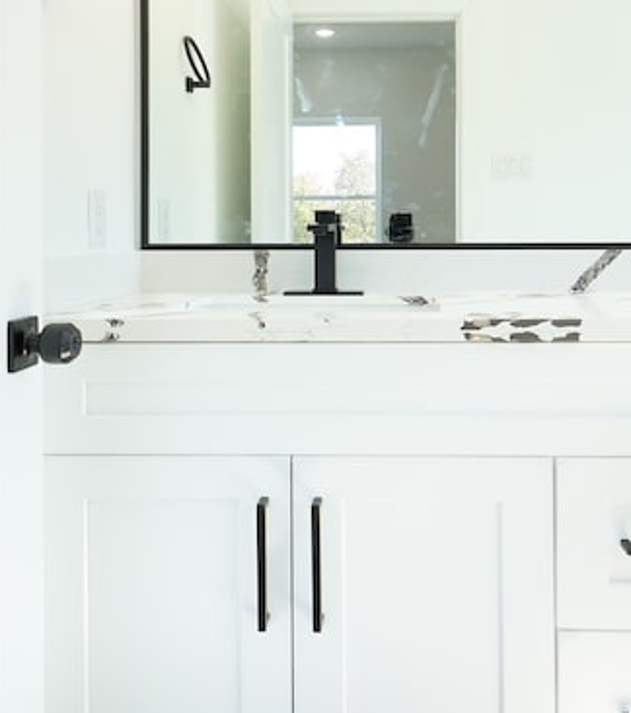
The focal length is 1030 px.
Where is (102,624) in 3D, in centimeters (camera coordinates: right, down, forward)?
(-32, 41, 158)

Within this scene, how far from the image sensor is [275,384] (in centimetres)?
155

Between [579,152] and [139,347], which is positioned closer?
[139,347]

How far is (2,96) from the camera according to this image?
1.08 metres

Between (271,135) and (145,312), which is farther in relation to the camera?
(271,135)

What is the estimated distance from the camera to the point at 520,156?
214 cm

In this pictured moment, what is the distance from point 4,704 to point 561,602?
0.82m

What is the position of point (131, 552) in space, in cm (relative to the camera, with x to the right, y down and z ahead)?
(-28, 30, 158)

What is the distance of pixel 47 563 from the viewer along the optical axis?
5.22 ft

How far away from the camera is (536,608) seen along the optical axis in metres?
1.51

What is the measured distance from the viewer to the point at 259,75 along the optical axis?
2.20 meters

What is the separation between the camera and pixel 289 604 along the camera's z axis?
1.55 m

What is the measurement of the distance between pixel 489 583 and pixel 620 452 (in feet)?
0.91

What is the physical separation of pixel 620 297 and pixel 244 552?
981 mm

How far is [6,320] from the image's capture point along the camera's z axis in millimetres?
1103

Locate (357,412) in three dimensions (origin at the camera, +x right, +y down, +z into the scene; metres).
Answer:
(0.06, 0.08, 1.54)

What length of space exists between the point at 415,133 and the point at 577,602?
3.48ft

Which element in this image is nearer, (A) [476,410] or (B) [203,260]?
(A) [476,410]

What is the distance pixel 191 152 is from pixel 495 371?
0.99 meters

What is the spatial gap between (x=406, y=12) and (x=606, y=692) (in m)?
1.40

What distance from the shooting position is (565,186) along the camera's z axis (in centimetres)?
213
